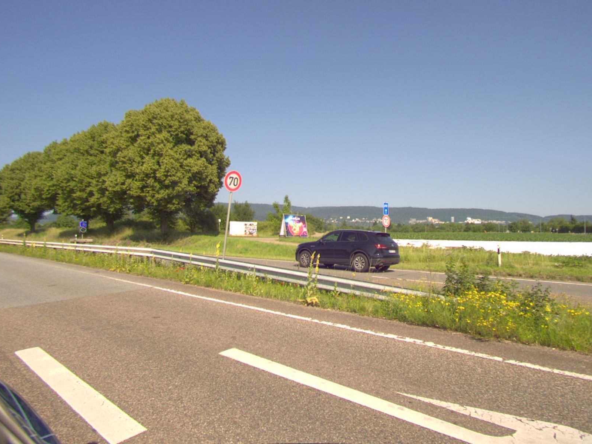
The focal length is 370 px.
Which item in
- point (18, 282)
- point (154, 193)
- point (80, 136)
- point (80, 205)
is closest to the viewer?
point (18, 282)

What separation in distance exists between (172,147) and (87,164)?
677 inches

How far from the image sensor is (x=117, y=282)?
10301 mm

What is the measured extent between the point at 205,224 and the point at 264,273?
155ft

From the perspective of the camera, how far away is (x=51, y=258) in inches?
738

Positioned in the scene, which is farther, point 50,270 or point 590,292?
point 50,270

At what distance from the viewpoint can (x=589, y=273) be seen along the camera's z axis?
12783 mm

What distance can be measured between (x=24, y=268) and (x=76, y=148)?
1756 inches

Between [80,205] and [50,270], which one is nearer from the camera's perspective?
[50,270]

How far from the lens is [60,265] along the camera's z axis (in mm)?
15546

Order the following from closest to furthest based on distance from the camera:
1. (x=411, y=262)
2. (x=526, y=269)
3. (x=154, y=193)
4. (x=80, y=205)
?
(x=411, y=262) → (x=526, y=269) → (x=154, y=193) → (x=80, y=205)

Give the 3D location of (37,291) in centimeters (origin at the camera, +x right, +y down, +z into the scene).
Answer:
(-627, 162, 921)

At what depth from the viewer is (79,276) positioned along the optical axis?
456 inches

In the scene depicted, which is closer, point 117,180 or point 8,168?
point 117,180

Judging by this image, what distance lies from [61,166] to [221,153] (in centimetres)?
2942

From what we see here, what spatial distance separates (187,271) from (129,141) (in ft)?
122

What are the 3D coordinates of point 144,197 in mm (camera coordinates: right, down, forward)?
(-15205, -2429, 37712)

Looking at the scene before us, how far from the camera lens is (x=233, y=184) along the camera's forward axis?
35.2ft

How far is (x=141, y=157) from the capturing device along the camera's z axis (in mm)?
39079

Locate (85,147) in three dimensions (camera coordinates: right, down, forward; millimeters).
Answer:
(-28901, -9908, 51851)

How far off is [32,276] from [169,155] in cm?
2771

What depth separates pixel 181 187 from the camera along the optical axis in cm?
3742

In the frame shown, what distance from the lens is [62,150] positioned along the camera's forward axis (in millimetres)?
59191
